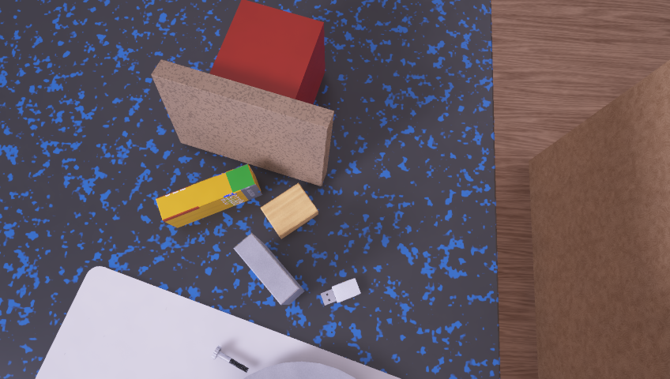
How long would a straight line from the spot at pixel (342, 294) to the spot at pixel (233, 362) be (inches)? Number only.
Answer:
4.5
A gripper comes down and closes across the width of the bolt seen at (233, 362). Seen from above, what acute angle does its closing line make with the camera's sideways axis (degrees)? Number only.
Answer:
64
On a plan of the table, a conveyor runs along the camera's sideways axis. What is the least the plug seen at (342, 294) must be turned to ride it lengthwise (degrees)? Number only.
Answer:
21
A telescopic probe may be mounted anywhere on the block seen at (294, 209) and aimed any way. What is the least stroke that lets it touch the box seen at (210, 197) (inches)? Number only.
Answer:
0.6
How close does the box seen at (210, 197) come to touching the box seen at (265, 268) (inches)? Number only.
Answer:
1.9
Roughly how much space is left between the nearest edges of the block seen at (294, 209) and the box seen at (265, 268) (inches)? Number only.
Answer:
0.6
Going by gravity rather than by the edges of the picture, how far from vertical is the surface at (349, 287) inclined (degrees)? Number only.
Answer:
90
